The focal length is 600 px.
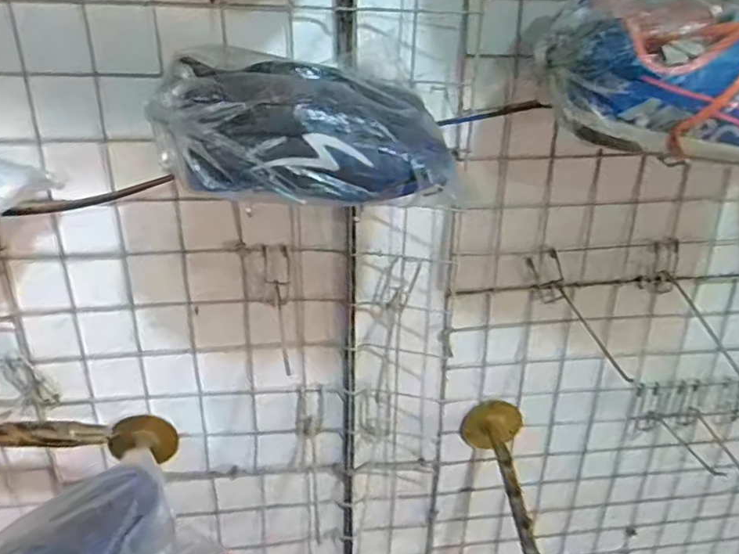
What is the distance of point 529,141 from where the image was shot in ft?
1.92

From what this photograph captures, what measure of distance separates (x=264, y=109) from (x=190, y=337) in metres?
0.34

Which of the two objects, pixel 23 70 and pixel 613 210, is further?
pixel 613 210

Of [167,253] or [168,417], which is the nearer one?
[167,253]

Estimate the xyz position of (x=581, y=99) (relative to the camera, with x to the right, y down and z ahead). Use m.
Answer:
(0.150, -0.125, 0.410)

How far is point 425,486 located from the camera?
0.80 metres

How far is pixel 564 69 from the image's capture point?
1.371ft

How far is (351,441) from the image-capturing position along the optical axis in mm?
747

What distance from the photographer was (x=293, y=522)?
2.638 ft

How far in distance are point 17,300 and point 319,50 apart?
38.8 centimetres

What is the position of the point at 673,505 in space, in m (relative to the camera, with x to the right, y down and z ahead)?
(0.433, 0.320, 0.885)

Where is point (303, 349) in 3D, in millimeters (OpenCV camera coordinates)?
(-72, 77, 676)

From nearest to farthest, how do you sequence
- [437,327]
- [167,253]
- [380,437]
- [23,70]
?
[23,70] → [167,253] → [437,327] → [380,437]

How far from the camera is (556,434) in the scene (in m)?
0.79

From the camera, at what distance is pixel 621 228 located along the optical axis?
0.64 meters

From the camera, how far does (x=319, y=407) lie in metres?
0.72

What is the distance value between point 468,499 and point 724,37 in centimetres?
63.4

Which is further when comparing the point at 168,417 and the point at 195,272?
the point at 168,417

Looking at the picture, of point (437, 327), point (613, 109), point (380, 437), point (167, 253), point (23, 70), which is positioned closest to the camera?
point (613, 109)

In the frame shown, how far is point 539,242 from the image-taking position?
636 mm

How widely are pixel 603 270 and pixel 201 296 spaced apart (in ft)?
1.42

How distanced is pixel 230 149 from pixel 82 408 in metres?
0.42

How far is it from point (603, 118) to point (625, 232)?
270 mm
